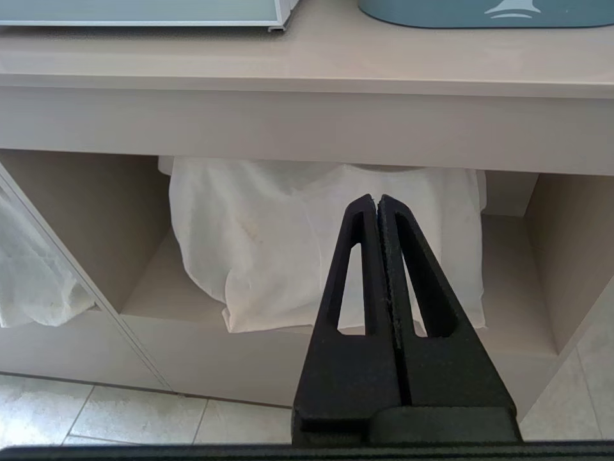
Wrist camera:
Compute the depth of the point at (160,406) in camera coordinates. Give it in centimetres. Maybe 112.0 centimetres.
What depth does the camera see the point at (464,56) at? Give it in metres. I'd say 0.398 metres.
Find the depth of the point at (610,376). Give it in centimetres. Estimated at 102.8 centimetres.
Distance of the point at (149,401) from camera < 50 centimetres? no
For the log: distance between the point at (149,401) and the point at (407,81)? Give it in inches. It comes to 42.7 inches.
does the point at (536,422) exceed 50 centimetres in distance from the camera yes
